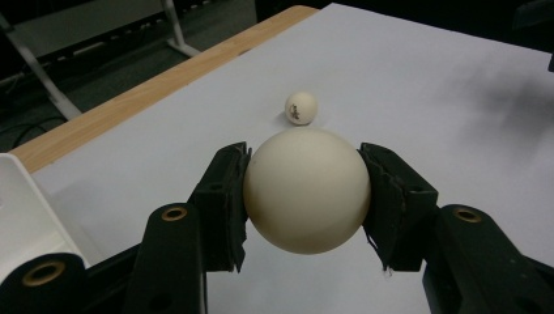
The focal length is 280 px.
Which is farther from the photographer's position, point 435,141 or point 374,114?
point 374,114

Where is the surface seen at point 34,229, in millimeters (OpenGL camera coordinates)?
(-211, -62, -244)

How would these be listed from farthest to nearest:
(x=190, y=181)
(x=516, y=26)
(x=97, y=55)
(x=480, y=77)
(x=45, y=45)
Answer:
(x=97, y=55) → (x=45, y=45) → (x=480, y=77) → (x=516, y=26) → (x=190, y=181)

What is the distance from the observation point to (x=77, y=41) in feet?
4.931

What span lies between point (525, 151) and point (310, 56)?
1.040ft

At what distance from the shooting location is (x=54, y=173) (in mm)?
314

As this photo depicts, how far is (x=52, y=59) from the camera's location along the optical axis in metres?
1.699

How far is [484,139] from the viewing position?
329mm

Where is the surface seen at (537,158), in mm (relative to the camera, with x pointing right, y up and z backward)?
(283, -1, -306)

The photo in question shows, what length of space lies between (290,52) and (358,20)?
185mm

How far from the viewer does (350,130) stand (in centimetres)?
34.7

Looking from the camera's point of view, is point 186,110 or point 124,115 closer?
point 186,110

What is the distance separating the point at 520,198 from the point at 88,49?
237.3cm

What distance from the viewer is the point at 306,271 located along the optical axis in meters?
0.232

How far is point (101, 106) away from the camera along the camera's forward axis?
43.2 cm

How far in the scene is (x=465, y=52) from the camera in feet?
1.521
